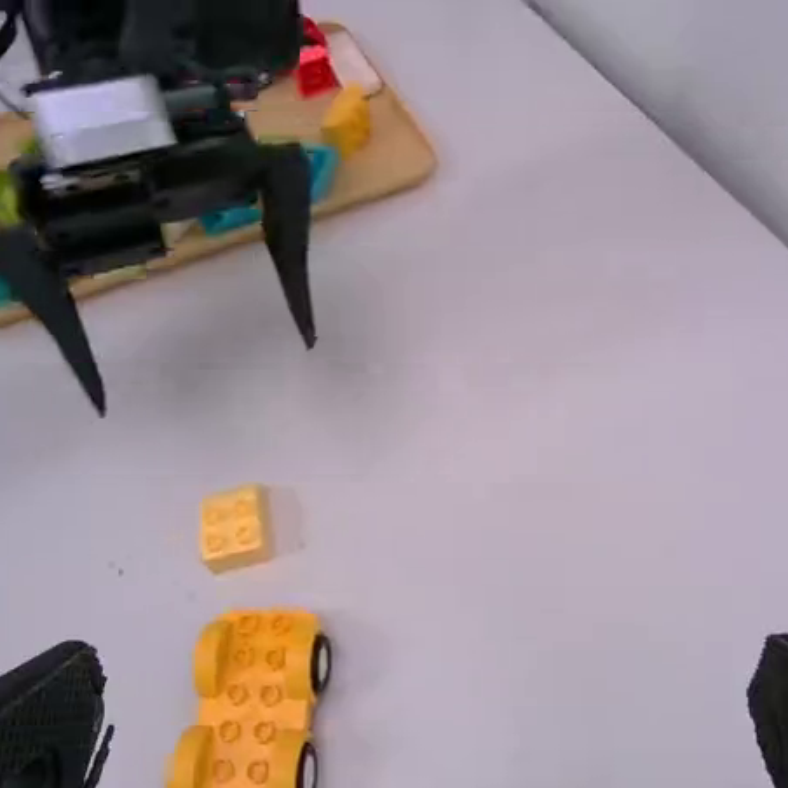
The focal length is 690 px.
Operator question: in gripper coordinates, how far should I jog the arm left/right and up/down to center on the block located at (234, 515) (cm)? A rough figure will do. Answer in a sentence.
In the gripper's own frame, pointing the fingers straight at the block located at (234, 515) calls for a shift of 10 centimeters to the left and 13 centimeters down.
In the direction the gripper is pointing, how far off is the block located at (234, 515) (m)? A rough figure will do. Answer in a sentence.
Along where the gripper points, the separation between its tips and the block located at (234, 515) is 0.24 meters.
